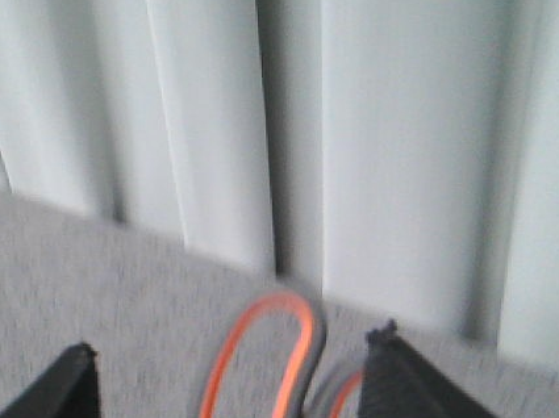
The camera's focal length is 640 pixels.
Does the spot at pixel (280, 342) fall at a range of less than 700 mm from the camera?
Yes
Which is the more faraway one, the spot at pixel (12, 175) or the spot at pixel (516, 387)? Reply in plain English.
The spot at pixel (12, 175) is more distant.
how far away is the spot at pixel (364, 26) from the camera in this shot
Roughly is fine. Reply in plain English.
Maybe 338 mm.
How far does the spot at pixel (178, 389) lie from the point of view of this shot? Roughly is fine. Reply in plain English.
375 mm or so.
the depth at the spot at pixel (324, 44)? Roughly is fine. Reply in plain English.
That's 348 mm.
